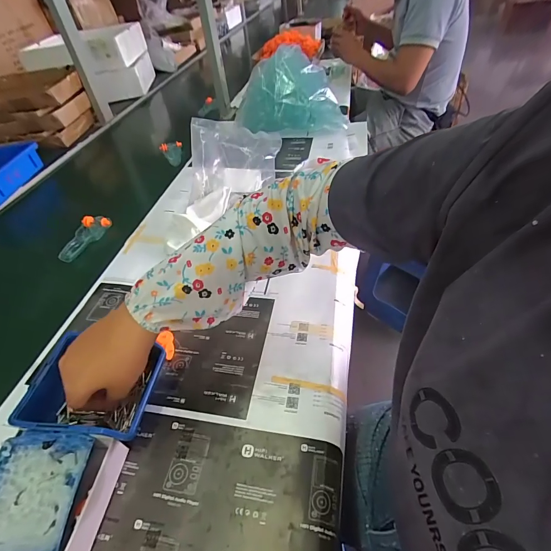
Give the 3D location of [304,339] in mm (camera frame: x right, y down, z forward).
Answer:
(38, 86, 445)

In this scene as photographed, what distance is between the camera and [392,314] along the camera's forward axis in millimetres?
1274

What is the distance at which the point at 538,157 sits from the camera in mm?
181

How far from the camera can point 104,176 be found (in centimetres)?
114.8

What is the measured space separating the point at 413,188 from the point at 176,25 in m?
2.43

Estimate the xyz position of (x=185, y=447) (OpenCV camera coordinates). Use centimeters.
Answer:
(-9.7, 18.6, 35.9)

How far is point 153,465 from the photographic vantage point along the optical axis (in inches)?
13.74

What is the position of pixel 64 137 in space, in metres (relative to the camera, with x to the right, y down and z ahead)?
(-0.650, -0.426, 1.023)

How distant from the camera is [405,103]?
1.19m

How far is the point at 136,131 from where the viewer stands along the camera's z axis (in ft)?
4.18

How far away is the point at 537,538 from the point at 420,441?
0.07m

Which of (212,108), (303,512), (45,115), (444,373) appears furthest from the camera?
(212,108)

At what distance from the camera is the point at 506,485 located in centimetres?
18.2

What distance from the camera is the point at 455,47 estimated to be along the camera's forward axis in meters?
1.01

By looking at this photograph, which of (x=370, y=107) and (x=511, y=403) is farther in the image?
(x=370, y=107)

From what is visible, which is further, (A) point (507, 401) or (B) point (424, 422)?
(B) point (424, 422)

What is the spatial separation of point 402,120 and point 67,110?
1097 mm

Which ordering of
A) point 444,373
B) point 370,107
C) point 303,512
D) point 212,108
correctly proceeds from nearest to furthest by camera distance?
point 444,373, point 303,512, point 212,108, point 370,107

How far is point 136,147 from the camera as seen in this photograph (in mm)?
1268

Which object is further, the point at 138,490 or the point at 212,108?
the point at 212,108

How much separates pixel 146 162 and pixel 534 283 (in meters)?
1.33

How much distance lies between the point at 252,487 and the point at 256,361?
0.14m

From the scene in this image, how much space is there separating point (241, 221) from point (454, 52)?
1.10 m
